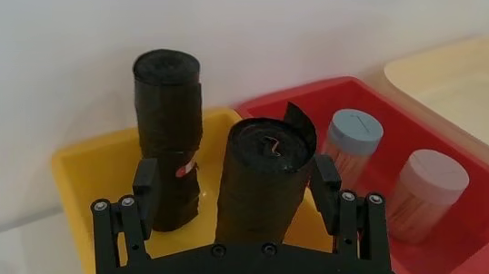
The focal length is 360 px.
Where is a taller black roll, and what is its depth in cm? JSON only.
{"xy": [166, 74], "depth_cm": 23.3}
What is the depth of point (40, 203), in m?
0.319
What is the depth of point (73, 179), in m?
0.303
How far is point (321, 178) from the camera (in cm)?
16.0
